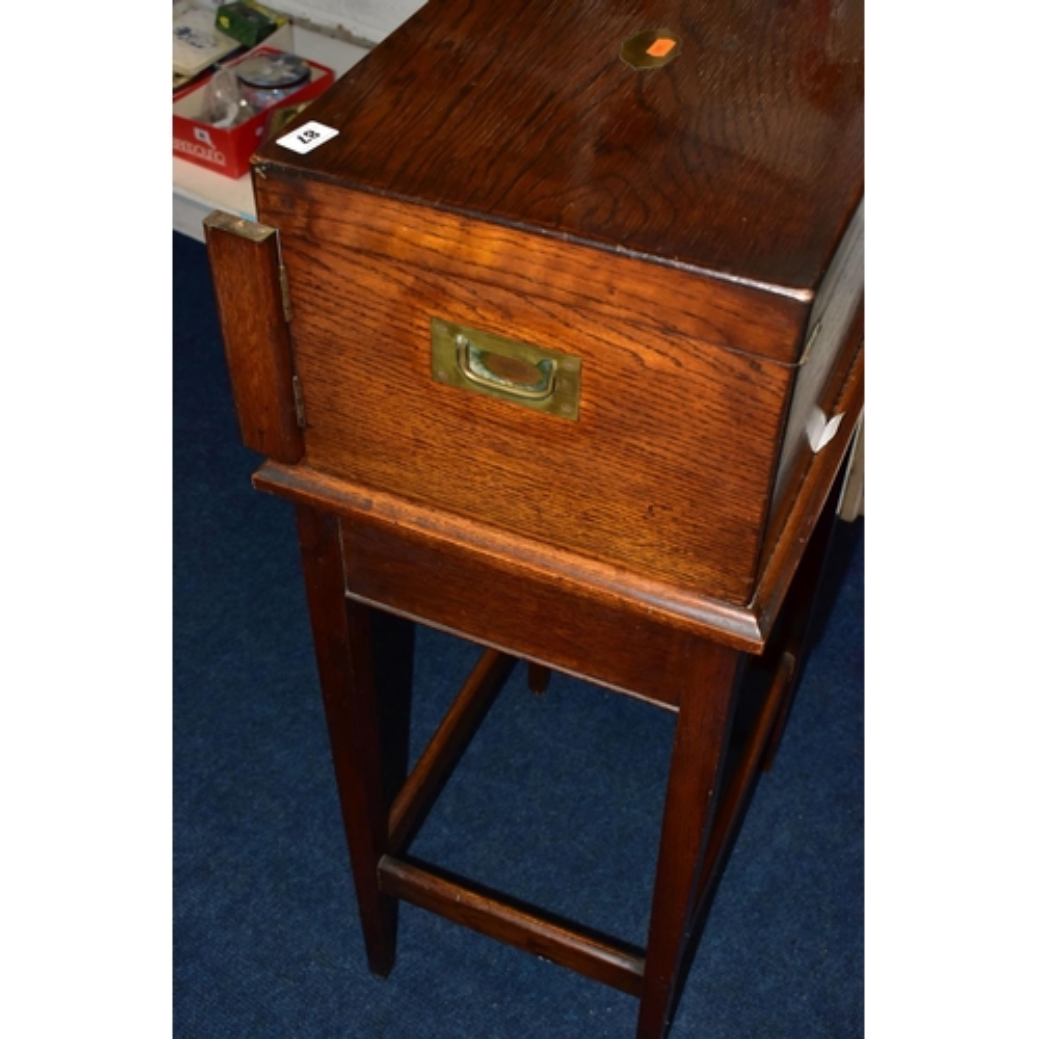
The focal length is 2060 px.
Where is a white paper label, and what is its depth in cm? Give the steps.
Pixel: (308, 138)
Edge pixels: (277, 142), (335, 129)
Span in pixels = sqrt((335 - 277)**2 + (142 - 129)**2) = 59 px
True span ~ 3.9 cm
Distance = focal length * true span / span in pixels = 2060 * 3.9 / 59 = 136.2 cm
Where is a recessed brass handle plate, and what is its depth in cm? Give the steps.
Pixel: (505, 368)
Edge pixels: (433, 343), (578, 393)
Span in pixels = sqrt((578 - 433)**2 + (393 - 343)**2) = 153 px
True span ~ 10.1 cm
Distance = focal length * true span / span in pixels = 2060 * 10.1 / 153 = 136.0 cm
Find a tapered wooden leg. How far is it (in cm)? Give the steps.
Pixel: (352, 726)
Edge pixels: (314, 510), (389, 971)
Span in pixels = sqrt((389 - 314)**2 + (971 - 510)**2) = 467 px
True span ~ 37.6 cm
Distance = focal length * true span / span in pixels = 2060 * 37.6 / 467 = 165.9 cm
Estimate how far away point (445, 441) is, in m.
1.410
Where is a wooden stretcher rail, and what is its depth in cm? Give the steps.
Pixel: (514, 923)
Edge pixels: (379, 869), (641, 975)
Span in pixels = sqrt((641 - 379)**2 + (975 - 869)**2) = 283 px
True span ~ 24.4 cm
Distance = focal length * true span / span in pixels = 2060 * 24.4 / 283 = 177.6 cm
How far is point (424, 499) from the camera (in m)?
1.456
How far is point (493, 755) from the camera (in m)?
2.137
